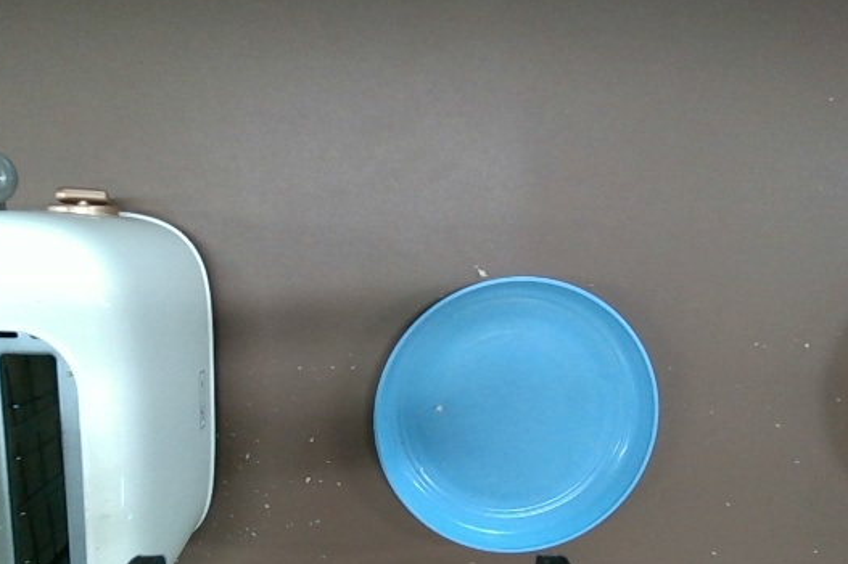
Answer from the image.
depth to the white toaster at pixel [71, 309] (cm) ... 26.7
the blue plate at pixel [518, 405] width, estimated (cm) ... 19.6
